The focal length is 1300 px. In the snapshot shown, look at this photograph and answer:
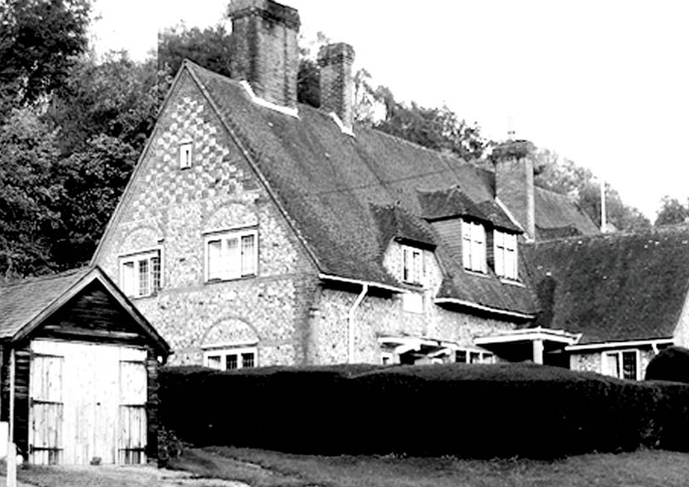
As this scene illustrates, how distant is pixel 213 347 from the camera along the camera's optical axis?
36921 mm

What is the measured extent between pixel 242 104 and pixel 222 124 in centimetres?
170

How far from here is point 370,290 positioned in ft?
120

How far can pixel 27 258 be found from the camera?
48989mm

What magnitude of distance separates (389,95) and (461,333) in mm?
37715

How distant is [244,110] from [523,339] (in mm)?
11156

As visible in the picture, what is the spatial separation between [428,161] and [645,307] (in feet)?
32.4

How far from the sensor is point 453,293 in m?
39.3

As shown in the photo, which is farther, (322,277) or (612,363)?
(612,363)

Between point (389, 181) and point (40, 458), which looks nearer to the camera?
point (40, 458)

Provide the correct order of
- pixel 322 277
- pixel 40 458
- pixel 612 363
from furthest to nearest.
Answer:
pixel 612 363
pixel 322 277
pixel 40 458

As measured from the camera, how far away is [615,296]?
4292cm

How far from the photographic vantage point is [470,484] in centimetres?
2637

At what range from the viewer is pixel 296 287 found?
35077 mm

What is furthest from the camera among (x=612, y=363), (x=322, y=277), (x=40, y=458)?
(x=612, y=363)

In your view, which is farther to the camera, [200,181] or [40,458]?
[200,181]

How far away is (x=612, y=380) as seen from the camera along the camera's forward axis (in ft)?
96.7

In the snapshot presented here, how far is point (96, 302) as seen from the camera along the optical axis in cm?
2800

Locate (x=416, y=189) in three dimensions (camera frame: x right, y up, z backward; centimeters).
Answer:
(241, 179, -4354)

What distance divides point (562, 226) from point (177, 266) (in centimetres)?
1981

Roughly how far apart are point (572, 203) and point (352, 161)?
2021cm

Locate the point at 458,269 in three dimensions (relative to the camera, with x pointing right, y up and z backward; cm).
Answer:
(358, -82, -4088)

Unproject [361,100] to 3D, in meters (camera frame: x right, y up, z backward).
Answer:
(0.96, 8.24, -75.43)
